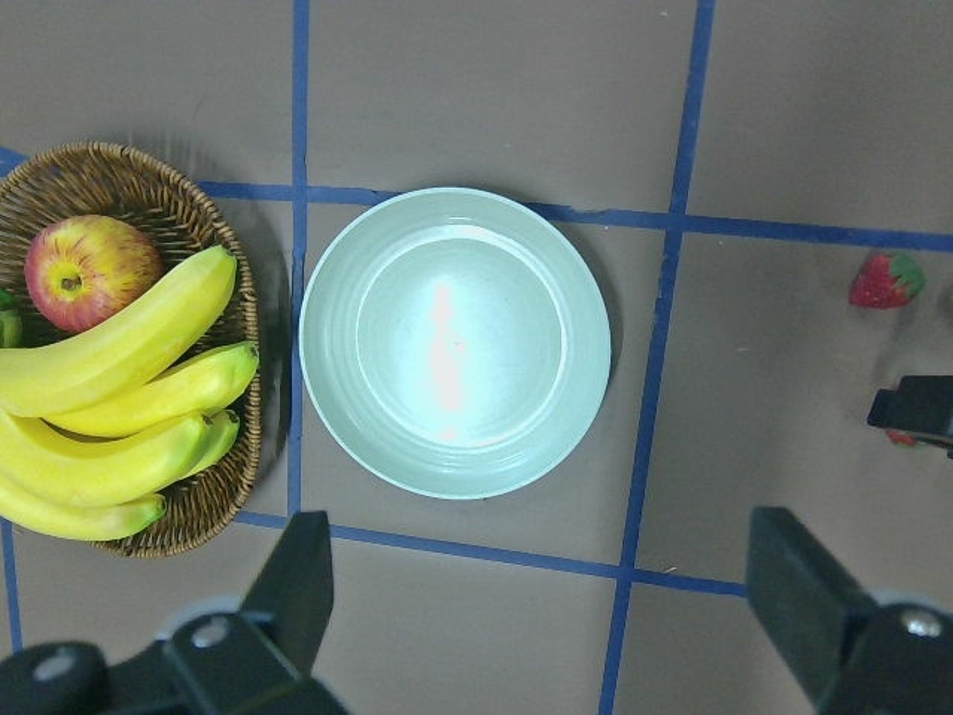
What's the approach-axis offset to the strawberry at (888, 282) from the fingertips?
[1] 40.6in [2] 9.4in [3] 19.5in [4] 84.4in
2
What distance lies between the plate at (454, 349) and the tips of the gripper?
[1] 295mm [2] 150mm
1
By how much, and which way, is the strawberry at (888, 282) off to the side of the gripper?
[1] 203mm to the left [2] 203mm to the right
2
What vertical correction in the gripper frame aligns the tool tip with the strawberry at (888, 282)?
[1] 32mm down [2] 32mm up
2
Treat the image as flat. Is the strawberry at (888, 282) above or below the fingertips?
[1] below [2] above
2
